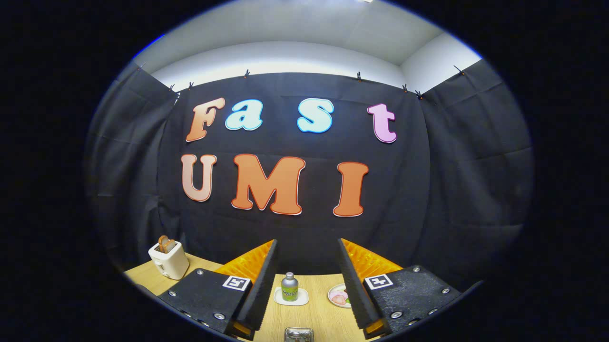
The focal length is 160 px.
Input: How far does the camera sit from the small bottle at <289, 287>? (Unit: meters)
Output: 0.400 meters
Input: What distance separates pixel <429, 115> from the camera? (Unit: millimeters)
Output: 707 millimeters
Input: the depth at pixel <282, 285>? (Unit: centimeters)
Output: 40.9 centimeters
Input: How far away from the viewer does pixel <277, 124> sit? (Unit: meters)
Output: 0.740 meters
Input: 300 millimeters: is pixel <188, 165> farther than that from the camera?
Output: yep
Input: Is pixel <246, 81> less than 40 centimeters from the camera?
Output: nope
